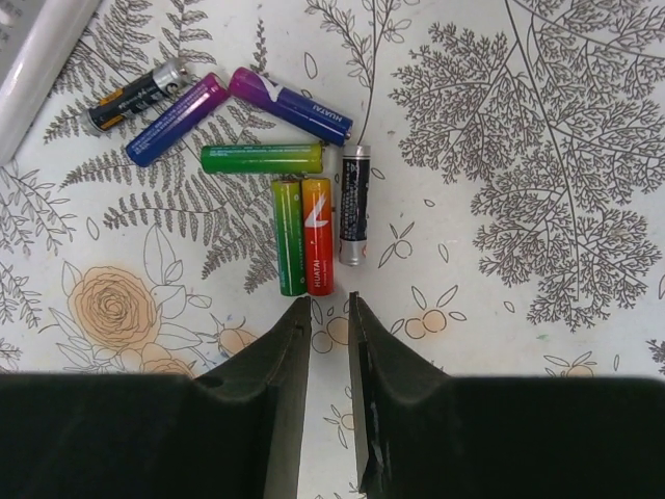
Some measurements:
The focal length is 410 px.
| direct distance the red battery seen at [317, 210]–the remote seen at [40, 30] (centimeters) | 11 |
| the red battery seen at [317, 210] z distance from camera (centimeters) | 14 |
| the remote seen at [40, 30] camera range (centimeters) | 13 |
